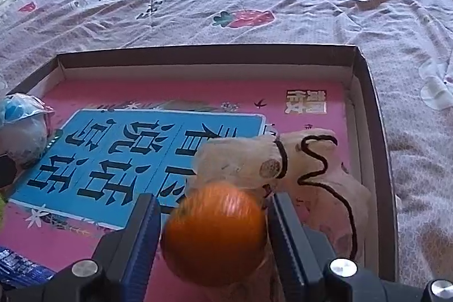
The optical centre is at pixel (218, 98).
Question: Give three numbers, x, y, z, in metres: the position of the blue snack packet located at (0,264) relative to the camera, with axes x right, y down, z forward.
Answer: (-0.085, 0.059, 0.107)

